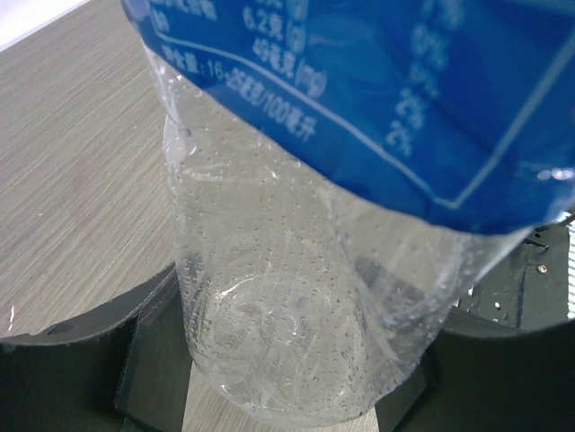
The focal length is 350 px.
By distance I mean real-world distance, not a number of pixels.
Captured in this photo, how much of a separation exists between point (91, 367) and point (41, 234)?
37.3 centimetres

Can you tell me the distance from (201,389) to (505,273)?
329 millimetres

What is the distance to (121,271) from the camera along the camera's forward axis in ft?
1.141

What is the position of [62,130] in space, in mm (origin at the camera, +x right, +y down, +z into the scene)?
(-286, -110, 442)

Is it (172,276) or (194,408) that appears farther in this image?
(194,408)

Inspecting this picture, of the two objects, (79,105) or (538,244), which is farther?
(79,105)

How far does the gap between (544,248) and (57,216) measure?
54.4 centimetres

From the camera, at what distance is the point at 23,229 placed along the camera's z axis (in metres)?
0.363

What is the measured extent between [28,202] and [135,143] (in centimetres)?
13.4

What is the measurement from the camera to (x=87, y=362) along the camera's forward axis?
0.200 feet

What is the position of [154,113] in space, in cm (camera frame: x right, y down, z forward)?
(-17.9, -14.0, 47.1)

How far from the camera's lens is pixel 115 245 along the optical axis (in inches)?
14.27

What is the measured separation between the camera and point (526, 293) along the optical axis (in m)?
0.365

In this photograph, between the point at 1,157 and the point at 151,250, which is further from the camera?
the point at 1,157

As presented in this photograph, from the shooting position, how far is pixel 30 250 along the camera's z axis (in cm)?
35.2

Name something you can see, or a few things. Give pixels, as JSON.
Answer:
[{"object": "labelled bottle", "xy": [296, 271]}]

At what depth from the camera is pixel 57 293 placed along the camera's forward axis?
330mm

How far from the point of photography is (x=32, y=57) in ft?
1.694
